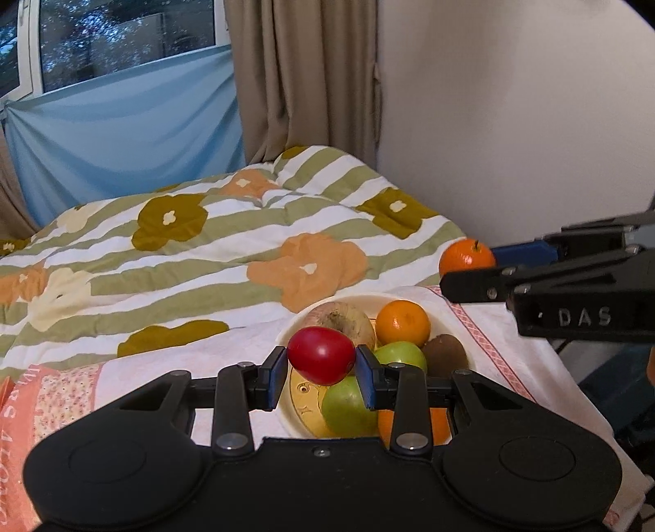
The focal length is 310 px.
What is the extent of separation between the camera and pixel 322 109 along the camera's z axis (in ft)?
3.679

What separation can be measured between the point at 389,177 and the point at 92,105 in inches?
56.61

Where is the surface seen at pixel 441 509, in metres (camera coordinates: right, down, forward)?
(0.021, 0.040, 0.040)

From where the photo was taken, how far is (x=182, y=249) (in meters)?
0.749

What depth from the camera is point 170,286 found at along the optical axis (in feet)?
2.189

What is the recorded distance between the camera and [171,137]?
114.0 cm

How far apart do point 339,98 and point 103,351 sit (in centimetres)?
129.0

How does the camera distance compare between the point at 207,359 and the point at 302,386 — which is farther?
the point at 207,359

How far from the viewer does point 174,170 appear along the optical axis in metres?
1.235

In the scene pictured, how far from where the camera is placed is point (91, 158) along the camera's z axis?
3.292 ft

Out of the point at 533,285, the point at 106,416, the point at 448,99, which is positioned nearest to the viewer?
the point at 106,416

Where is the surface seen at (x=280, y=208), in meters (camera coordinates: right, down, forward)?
(-0.119, -0.214, 0.842)

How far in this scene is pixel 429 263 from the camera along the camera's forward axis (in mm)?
688

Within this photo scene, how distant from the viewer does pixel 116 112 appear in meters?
0.947

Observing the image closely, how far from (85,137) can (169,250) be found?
87.1cm

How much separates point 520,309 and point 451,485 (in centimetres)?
7.5

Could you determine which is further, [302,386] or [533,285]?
[302,386]

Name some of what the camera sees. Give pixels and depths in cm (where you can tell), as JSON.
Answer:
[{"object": "russet apple", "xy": [348, 319], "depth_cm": 27.3}, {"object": "kiwi", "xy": [447, 353], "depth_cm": 26.5}, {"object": "bowl", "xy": [287, 335]}, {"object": "bed", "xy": [229, 253], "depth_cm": 74.5}]
